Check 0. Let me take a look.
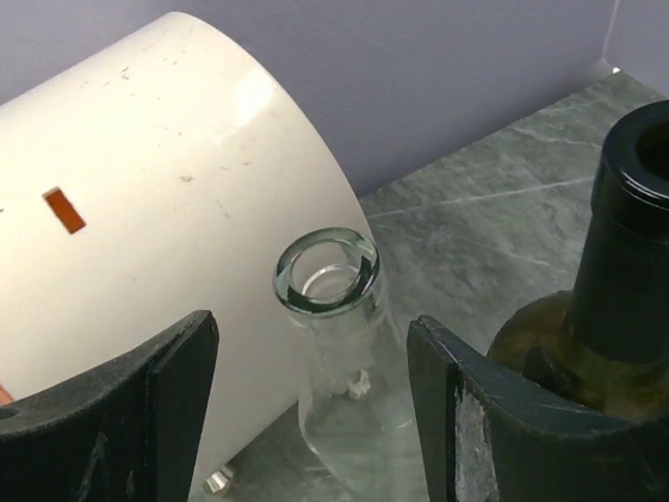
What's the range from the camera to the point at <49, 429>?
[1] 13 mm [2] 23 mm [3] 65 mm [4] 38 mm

[3] 65 mm

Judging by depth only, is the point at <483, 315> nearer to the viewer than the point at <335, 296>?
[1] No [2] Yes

[1] No

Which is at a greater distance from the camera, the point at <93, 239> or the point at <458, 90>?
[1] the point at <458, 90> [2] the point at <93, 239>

[1] the point at <458, 90>

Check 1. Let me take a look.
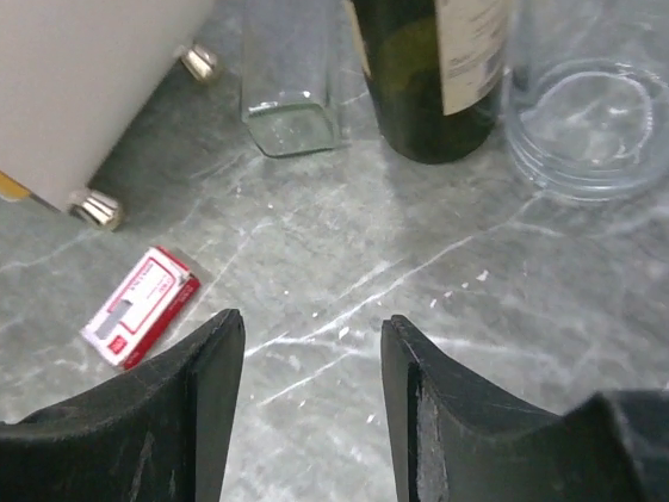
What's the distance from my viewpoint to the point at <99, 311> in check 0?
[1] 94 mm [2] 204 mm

[2] 204 mm

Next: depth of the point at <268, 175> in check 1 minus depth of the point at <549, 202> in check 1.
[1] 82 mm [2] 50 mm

[2] 50 mm

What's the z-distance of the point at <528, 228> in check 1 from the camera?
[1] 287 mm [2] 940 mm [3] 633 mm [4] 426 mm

[1] 287 mm

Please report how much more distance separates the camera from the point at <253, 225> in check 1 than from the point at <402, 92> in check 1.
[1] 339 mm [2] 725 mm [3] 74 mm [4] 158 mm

[3] 74 mm

